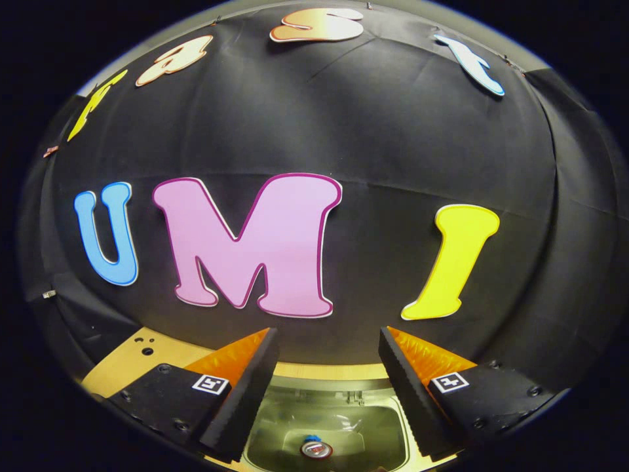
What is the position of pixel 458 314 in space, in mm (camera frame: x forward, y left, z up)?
(366, -329, -205)

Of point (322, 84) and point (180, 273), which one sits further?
point (180, 273)

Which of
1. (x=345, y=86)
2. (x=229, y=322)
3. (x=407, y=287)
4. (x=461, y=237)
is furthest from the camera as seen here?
(x=229, y=322)

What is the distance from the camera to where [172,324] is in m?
0.46

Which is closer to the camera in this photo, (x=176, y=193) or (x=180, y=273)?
(x=176, y=193)

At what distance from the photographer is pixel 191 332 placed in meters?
0.46

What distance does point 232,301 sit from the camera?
38.8 centimetres

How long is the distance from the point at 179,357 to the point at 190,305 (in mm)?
357

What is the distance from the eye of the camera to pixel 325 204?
1.024 feet

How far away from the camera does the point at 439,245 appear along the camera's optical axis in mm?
318

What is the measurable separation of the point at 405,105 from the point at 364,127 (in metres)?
0.09

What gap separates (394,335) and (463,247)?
0.30 m

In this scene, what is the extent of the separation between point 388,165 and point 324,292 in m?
0.27

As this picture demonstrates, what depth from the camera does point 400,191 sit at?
29.8cm

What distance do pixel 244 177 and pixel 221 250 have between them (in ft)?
0.48

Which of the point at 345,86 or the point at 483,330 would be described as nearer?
the point at 345,86

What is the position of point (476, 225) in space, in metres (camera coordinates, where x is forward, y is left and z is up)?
(0.296, -0.291, 0.025)

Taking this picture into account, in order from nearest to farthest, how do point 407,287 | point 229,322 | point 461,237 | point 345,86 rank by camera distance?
point 345,86
point 461,237
point 407,287
point 229,322

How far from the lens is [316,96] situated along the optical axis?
0.27m

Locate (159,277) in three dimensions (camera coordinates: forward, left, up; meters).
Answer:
(0.383, 0.365, -0.105)

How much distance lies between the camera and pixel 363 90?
0.839ft

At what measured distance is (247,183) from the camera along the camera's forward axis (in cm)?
31.0

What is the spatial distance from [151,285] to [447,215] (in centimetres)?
66.9
